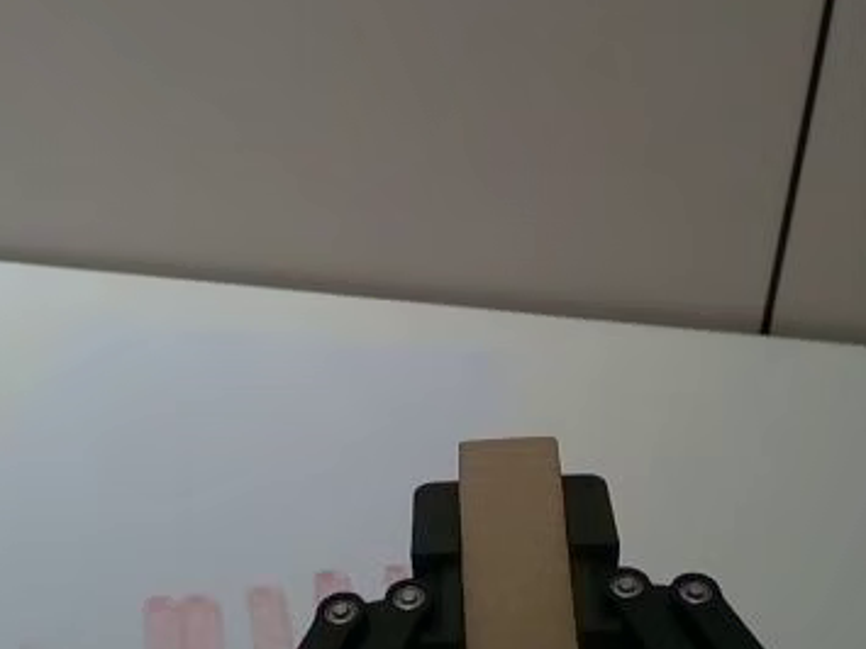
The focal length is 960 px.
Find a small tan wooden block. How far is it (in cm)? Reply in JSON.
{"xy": [523, 645], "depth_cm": 14.4}
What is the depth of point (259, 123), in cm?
44.1
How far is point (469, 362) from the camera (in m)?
0.441
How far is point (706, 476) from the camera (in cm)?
38.9
